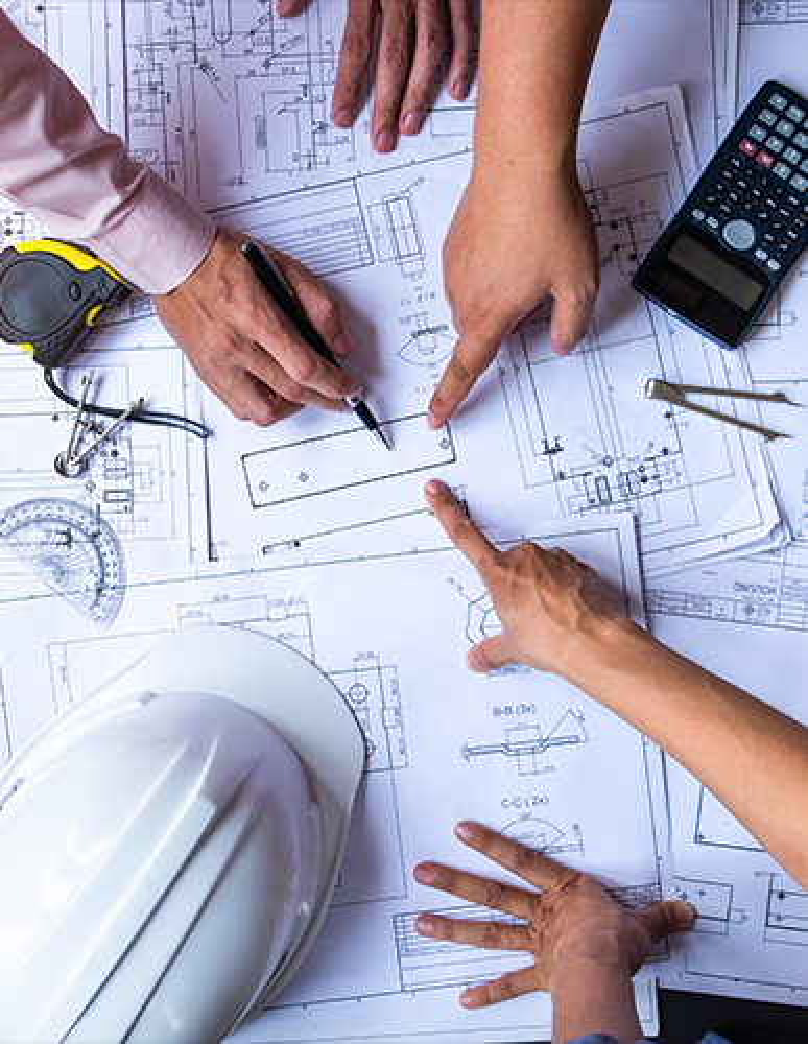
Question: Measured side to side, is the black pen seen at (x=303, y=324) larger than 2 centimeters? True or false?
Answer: False

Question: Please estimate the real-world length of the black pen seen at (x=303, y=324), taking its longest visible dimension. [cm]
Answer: Roughly 13.3 centimeters

